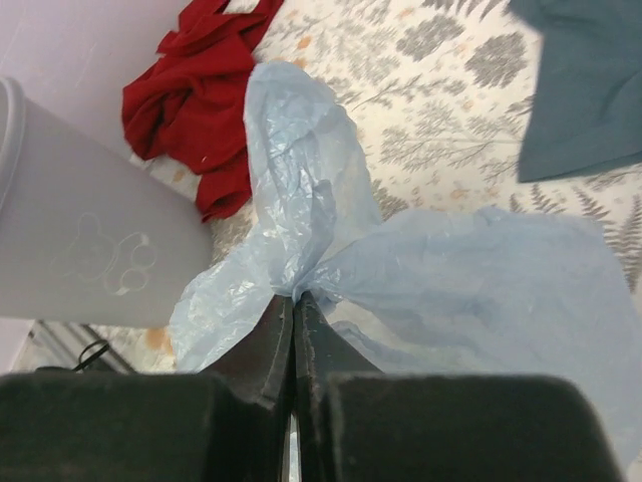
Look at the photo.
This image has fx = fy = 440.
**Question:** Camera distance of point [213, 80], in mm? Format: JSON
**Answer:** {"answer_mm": 618}

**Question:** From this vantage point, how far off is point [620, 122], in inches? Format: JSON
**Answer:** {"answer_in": 13.8}

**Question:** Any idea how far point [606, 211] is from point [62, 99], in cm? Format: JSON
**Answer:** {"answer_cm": 73.5}

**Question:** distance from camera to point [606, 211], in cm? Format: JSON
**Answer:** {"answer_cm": 35.6}

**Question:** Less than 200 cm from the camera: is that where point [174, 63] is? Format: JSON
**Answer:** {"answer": true}

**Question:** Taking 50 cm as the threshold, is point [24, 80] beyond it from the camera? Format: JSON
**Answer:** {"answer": true}

